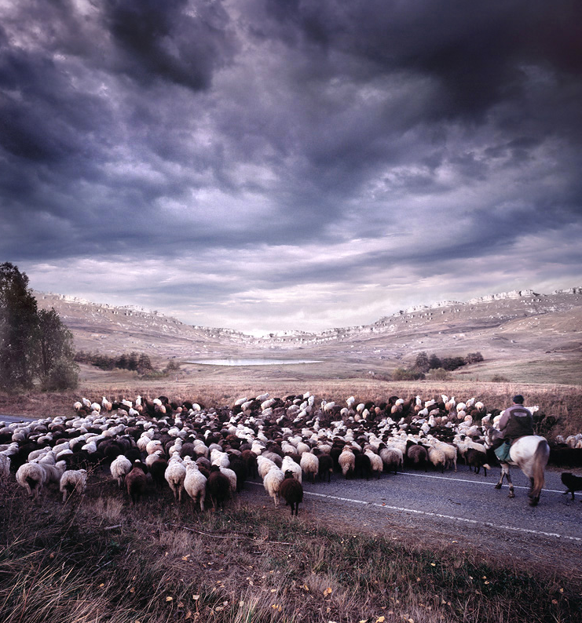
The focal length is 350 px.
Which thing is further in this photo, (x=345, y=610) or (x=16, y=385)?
(x=16, y=385)

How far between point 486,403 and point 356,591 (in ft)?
66.2

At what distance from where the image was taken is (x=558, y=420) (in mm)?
17304

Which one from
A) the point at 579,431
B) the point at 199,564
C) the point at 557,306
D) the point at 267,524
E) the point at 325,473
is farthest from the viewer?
the point at 557,306

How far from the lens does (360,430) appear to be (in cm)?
1733

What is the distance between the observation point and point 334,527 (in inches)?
313

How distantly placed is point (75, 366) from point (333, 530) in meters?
28.4

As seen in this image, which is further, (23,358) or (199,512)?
(23,358)

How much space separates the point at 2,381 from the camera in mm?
25662

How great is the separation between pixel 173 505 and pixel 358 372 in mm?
33250

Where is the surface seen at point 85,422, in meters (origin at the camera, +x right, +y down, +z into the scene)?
(-10.29, 5.62, 16.98)

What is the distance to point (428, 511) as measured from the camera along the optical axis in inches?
357

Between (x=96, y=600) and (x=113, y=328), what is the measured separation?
3958 centimetres

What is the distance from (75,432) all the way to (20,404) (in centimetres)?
1532

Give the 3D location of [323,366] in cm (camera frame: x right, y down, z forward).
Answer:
(406, 723, 4430)

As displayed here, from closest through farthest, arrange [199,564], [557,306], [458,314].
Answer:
[199,564] < [557,306] < [458,314]

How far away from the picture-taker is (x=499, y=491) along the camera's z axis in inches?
419

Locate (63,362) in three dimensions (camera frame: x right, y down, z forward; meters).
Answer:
(-18.49, 4.28, 27.71)

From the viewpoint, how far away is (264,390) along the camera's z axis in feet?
96.5

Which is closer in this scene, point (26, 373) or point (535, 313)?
point (26, 373)

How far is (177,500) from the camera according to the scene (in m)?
9.51

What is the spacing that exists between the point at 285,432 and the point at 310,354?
4429cm

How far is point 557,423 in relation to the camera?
56.3 feet
